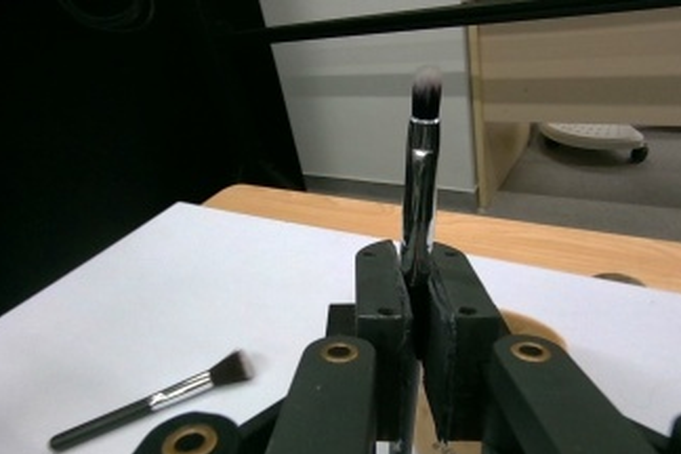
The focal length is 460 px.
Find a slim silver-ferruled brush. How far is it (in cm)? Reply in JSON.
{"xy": [419, 204], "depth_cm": 9.0}
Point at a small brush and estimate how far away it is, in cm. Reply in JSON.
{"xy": [232, 370], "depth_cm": 33.7}
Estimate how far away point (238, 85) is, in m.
1.50
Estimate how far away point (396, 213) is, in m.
0.54
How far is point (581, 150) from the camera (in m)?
1.84
